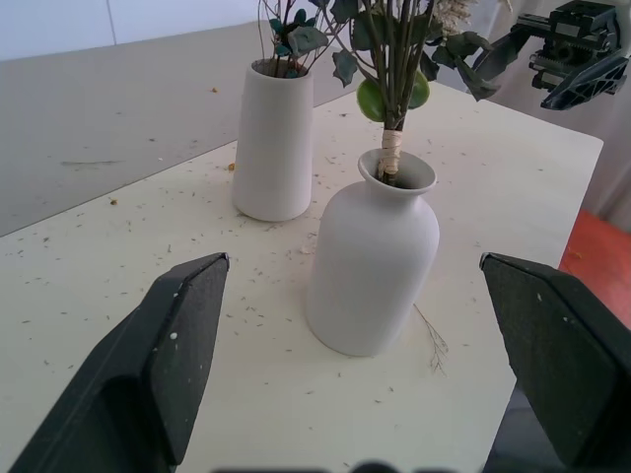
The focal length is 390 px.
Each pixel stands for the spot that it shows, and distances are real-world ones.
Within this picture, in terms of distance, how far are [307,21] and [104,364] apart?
0.297m

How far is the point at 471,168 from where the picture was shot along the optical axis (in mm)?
523

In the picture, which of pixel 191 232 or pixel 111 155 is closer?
pixel 191 232

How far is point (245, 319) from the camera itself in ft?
0.961

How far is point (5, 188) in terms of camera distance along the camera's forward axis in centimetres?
36.4

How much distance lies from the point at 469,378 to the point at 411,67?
21.4 centimetres

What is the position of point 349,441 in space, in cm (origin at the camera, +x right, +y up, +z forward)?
(2.0, -12.4, 23.6)

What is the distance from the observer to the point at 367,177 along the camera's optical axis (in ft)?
0.706

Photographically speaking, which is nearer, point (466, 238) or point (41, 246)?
point (41, 246)

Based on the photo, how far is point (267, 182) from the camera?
348 millimetres

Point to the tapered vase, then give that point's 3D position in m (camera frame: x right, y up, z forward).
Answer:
(273, 144), at (-0.036, 0.080, 0.327)

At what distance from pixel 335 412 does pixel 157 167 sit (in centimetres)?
31.8

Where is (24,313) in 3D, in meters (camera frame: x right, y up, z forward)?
(-0.204, -0.052, 0.269)

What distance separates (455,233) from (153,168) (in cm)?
33.1

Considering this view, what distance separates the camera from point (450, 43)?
0.216m

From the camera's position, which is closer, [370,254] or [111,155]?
[370,254]

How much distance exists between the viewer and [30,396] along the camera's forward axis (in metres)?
0.230

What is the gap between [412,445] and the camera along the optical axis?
0.239 m
